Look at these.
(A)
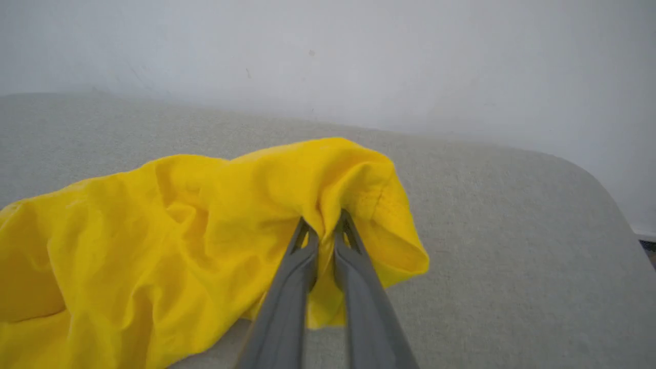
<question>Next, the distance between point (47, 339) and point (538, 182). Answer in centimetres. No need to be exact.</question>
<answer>Approximately 49 cm.</answer>
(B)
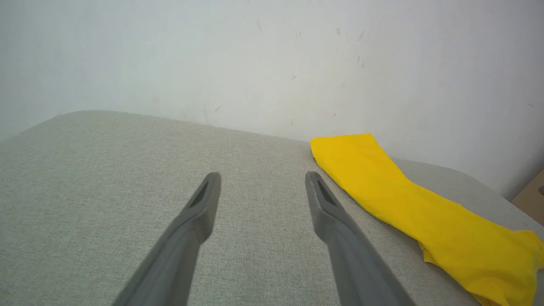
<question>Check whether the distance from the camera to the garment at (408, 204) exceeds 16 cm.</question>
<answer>Yes.</answer>
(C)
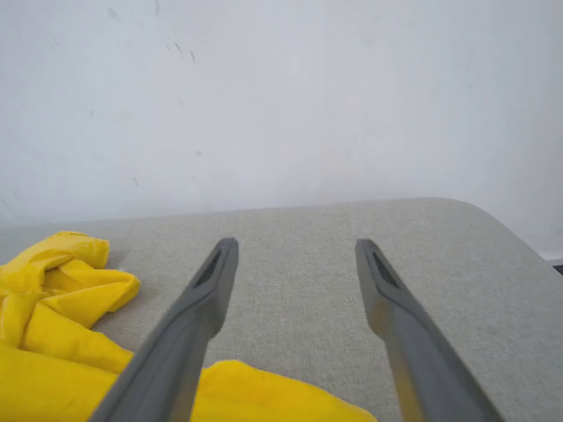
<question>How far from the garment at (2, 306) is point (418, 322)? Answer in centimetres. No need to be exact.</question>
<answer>Approximately 31 cm.</answer>
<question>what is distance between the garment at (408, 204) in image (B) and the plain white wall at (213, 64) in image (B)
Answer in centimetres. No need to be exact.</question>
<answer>Approximately 53 cm.</answer>
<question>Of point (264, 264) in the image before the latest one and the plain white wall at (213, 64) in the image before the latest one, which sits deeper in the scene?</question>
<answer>The plain white wall at (213, 64) in the image before the latest one.</answer>
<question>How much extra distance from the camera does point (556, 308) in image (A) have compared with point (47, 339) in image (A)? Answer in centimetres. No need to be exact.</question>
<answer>Approximately 6 cm.</answer>
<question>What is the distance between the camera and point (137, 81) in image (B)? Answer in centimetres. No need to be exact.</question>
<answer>Approximately 56 cm.</answer>
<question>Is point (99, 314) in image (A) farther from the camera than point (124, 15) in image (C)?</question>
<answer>No.</answer>
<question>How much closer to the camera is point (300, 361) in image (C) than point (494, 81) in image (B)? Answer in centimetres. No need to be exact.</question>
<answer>38 cm.</answer>
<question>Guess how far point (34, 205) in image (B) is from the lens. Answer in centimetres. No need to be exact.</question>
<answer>Approximately 21 cm.</answer>
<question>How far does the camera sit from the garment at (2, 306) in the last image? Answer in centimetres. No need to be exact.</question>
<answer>Approximately 24 cm.</answer>
